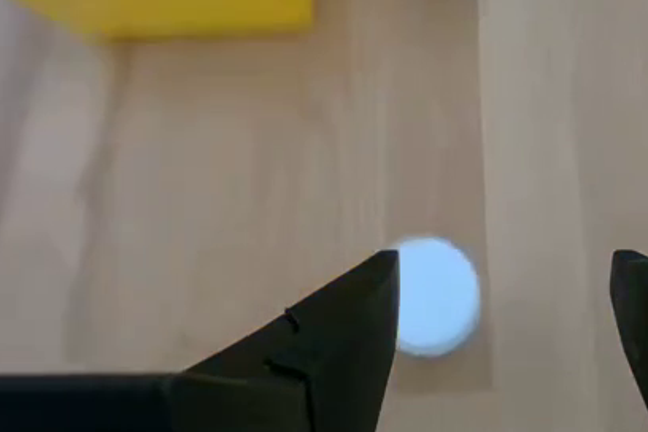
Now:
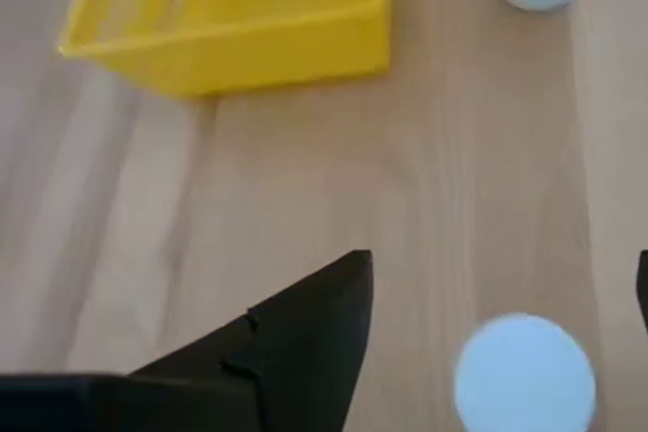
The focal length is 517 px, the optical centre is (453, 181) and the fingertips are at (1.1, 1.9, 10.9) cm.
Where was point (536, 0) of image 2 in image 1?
out of view
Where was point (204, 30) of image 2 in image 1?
out of view
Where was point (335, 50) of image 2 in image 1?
[259, 6]
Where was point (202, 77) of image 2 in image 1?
[120, 21]
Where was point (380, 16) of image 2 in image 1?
out of view
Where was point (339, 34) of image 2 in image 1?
out of view
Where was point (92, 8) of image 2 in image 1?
out of view
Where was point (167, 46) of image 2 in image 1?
out of view
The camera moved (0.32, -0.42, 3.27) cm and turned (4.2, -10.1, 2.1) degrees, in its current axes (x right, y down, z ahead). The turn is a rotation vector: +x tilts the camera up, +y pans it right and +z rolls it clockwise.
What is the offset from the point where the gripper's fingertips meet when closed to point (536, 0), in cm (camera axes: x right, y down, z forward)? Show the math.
Same point in image 1: out of view, so can't triangulate
Estimated depth ≈ 25.7 cm
Right of the camera = (x − centre x) × depth / focal length = (536 − 453) × 25.7 / 517 = 4.1 cm
Down from the camera = (y − centre y) × depth / focal length = (0 − 181) × 25.7 / 517 = -9.0 cm
From the fingertips = (right, down, depth) − fingertips = (4.1, -9.0, 25.7) − (1.1, 1.9, 10.9) = (3.0, -10.9, 14.8) cm
Between the fingers? no
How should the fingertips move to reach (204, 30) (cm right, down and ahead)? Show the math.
Same point in image 1: out of view, so can't triangulate
Estimated depth ≈ 22.4 cm
Right of the camera = (x − centre x) × depth / focal length = (204 − 453) × 22.4 / 517 = -10.8 cm
Down from the camera = (y − centre y) × depth / focal length = (30 − 181) × 22.4 / 517 = -6.5 cm
From the fingertips = (right, down, depth) − fingertips = (-10.8, -6.5, 22.4) − (1.1, 1.9, 10.9) = (-11.9, -8.4, 11.5) cm
Between the fingers? no
